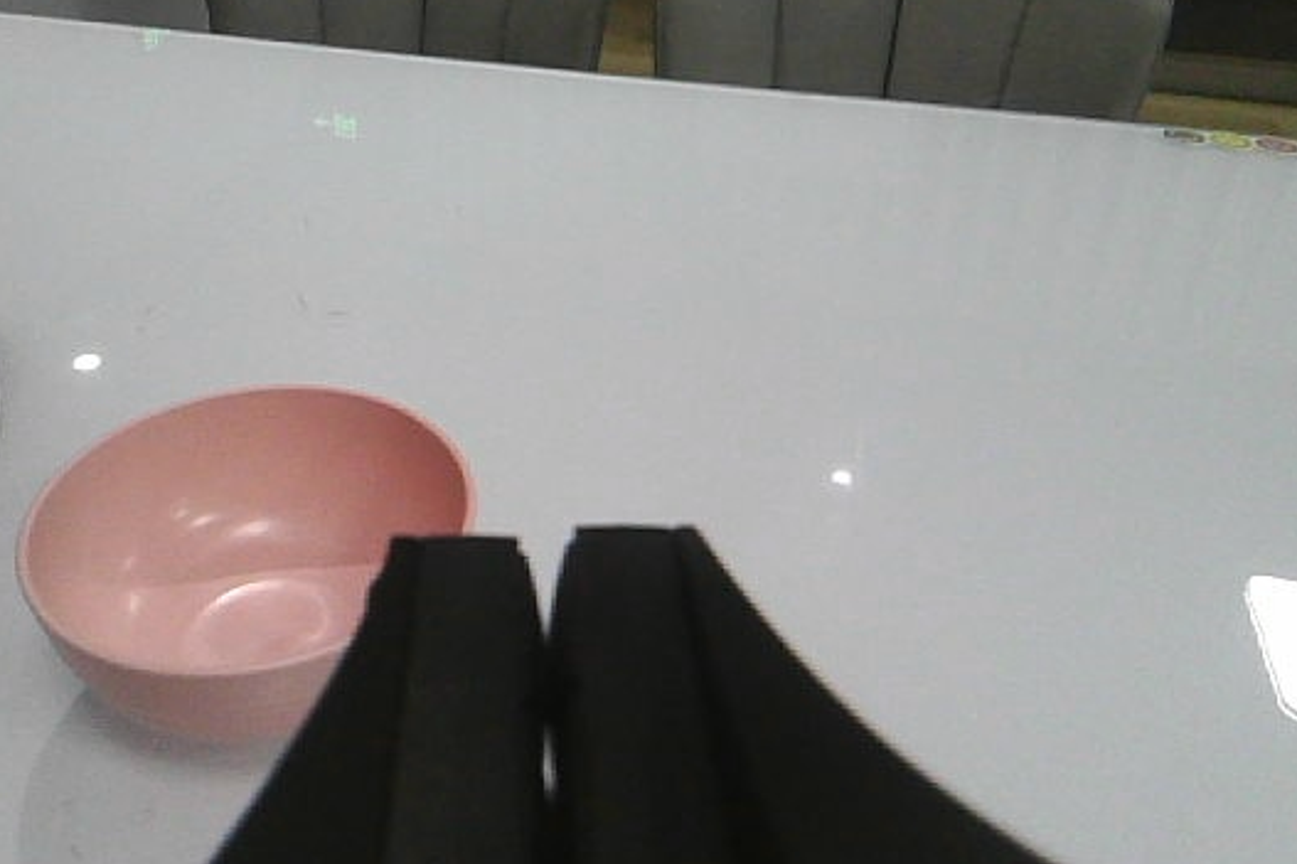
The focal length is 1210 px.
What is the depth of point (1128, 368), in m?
0.553
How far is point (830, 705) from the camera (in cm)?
8.6
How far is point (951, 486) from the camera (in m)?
0.475
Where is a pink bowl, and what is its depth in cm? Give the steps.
Position in the image: (198, 560)
Edge pixels: (96, 693), (355, 394)
Span in the image = √((355 − 96)² + (693 − 394)²) = 396 px
Actual span ≈ 12.9 cm
Distance = focal length × actual span / span in the image = 1210 × 12.9 / 396 = 39.4 cm
